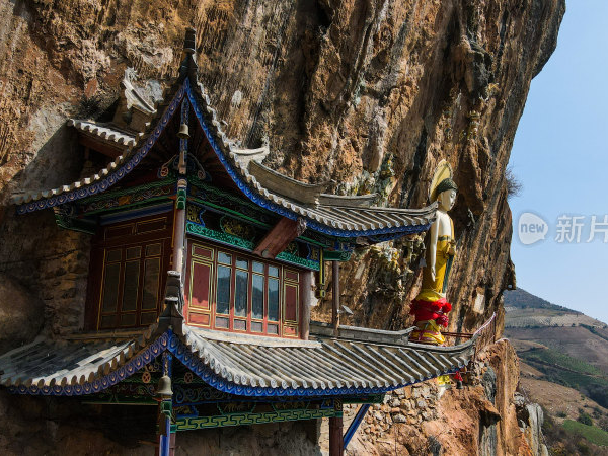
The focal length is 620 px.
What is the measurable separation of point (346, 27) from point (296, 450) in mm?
7545

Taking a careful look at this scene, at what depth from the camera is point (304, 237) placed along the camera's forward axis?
28.0 feet

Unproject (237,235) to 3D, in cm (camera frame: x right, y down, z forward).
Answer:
(-81, 9, 758)

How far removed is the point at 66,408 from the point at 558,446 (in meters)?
37.9

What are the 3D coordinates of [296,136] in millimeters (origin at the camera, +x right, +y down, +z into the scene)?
(-134, -1675, 11266)

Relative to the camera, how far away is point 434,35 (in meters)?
14.8

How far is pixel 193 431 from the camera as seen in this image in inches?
276

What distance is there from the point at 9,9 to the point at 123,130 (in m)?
1.88

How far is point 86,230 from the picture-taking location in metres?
7.47

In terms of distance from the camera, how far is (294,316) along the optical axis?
27.4ft

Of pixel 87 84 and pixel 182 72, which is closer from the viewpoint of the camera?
pixel 182 72

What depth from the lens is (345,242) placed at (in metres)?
9.09

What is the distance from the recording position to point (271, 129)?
1079 cm

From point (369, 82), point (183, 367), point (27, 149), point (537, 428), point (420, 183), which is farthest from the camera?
point (537, 428)

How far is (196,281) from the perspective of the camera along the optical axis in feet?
23.2

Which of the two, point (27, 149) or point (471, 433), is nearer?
point (27, 149)

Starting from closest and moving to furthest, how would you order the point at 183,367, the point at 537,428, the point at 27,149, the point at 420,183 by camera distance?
the point at 183,367
the point at 27,149
the point at 420,183
the point at 537,428

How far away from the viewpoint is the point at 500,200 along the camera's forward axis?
71.5 ft

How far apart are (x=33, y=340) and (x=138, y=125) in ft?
9.57

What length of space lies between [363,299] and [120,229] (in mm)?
7678

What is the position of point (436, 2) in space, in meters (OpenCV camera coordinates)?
(3.18, -5.41, 14.63)

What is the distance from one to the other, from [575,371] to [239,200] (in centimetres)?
6727

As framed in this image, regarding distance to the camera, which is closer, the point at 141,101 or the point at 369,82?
the point at 141,101
